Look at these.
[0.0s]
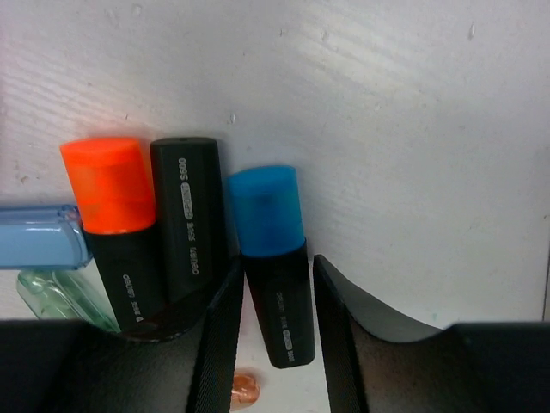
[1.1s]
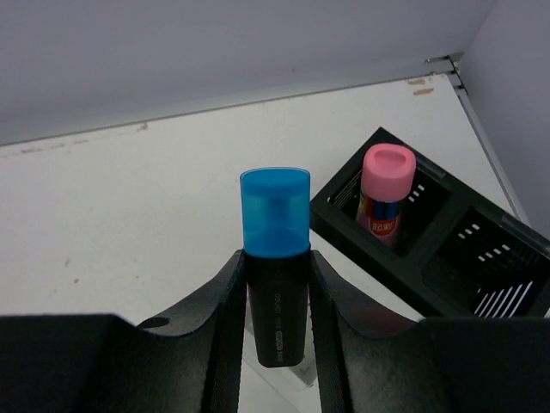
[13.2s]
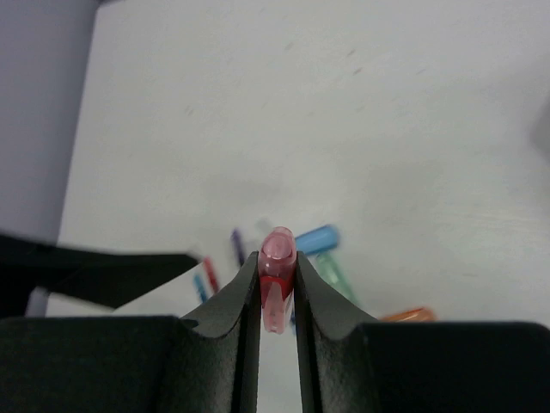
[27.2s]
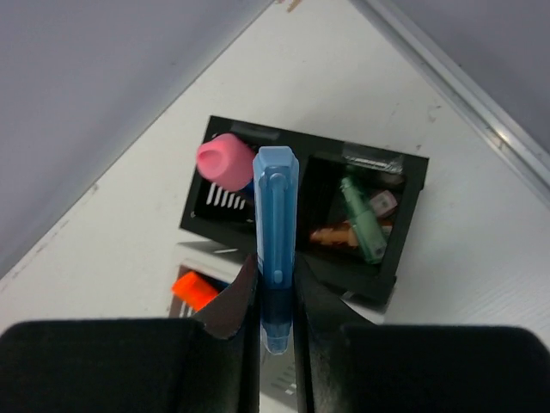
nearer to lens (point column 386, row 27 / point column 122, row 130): Point column 386, row 27.
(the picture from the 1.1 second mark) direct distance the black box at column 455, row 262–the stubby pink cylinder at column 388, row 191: 5.6 inches.
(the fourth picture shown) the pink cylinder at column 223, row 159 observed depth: 10.5 inches.
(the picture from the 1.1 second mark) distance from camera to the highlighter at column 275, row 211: 5.0 inches.
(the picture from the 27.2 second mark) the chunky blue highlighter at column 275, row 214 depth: 4.0 inches.
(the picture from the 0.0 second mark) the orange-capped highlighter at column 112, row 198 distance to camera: 4.7 inches.
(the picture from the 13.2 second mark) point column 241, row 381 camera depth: 2.5 inches.
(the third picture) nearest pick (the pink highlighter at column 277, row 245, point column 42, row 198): The pink highlighter at column 277, row 245.
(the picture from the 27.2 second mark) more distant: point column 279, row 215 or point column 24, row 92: Point column 24, row 92.
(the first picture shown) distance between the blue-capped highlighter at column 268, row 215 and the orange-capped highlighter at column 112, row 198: 2.2 inches.
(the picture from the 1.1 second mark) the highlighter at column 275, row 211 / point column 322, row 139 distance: 13.7 inches.
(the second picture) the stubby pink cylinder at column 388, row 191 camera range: 10.9 inches.
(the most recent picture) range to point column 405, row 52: 15.1 inches.
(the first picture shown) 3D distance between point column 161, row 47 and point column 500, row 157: 5.4 inches.
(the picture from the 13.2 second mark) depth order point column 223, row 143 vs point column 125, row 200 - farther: Point column 125, row 200.
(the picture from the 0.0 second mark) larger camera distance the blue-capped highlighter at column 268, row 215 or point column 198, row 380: The blue-capped highlighter at column 268, row 215.
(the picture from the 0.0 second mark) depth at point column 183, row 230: 5.0 inches.
